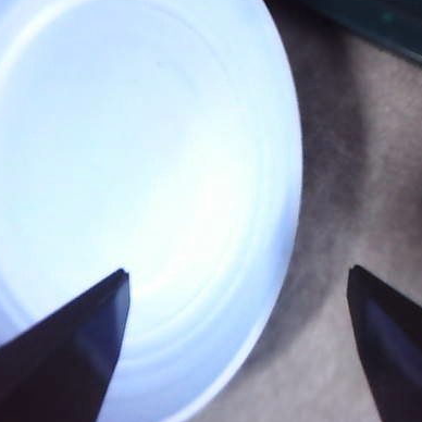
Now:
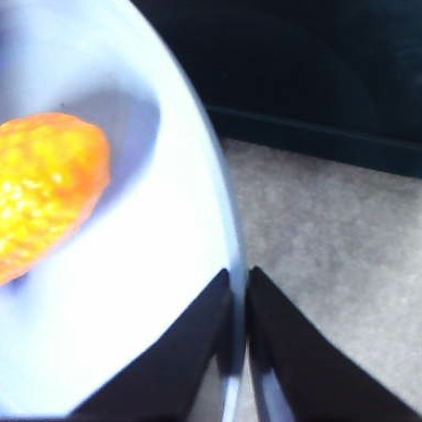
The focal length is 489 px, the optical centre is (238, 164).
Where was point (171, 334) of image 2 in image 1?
on the gripper
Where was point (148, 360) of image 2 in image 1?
on the gripper
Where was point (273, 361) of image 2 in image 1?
on the gripper
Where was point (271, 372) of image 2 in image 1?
on the gripper
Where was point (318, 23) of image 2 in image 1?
out of view
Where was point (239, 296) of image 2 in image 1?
on the gripper
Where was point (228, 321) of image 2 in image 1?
on the gripper
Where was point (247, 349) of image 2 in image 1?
on the gripper
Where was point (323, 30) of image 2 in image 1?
out of view
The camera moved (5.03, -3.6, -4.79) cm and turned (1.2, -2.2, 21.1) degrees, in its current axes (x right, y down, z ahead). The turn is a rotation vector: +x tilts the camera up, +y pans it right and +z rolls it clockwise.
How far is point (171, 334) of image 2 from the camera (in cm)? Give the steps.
Match in image 1: it moves with the camera, so can't triangulate
Estimated depth ≈ 8.7 cm
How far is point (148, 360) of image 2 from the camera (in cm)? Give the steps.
Match in image 1: it moves with the camera, so can't triangulate
Estimated depth ≈ 7.8 cm
